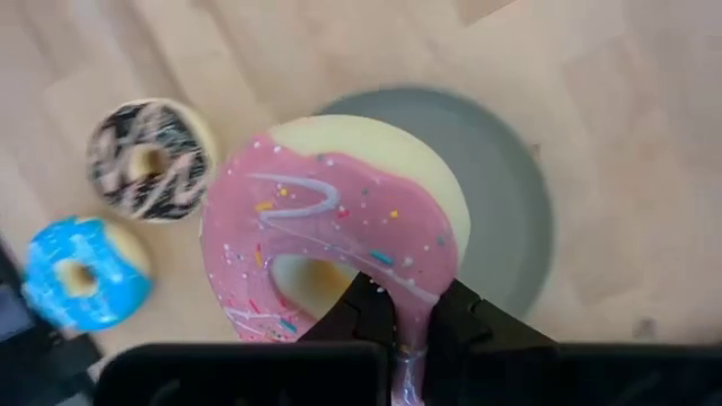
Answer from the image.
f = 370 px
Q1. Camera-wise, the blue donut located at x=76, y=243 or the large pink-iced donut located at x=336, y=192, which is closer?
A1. large pink-iced donut

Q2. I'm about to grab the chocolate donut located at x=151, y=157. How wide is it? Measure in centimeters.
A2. 7.9

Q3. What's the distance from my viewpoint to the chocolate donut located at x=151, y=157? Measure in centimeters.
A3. 23.3

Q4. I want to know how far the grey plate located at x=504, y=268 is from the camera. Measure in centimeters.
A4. 24.7

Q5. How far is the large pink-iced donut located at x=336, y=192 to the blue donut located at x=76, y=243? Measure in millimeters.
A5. 247

